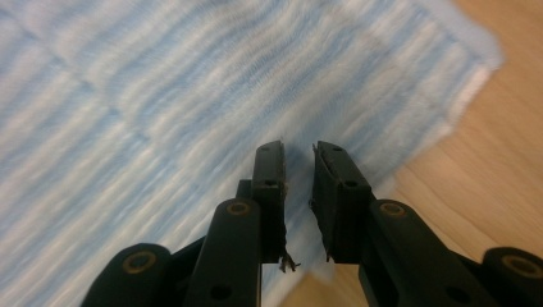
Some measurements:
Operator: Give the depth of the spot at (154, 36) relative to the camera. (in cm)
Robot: 14.2
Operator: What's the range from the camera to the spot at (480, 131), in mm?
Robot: 141
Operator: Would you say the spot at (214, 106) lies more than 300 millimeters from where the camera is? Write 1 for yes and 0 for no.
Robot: 0
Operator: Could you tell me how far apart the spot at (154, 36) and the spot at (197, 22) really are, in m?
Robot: 0.023
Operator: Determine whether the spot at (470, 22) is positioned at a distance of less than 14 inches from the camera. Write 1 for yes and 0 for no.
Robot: 1
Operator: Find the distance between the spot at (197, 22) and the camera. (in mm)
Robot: 143
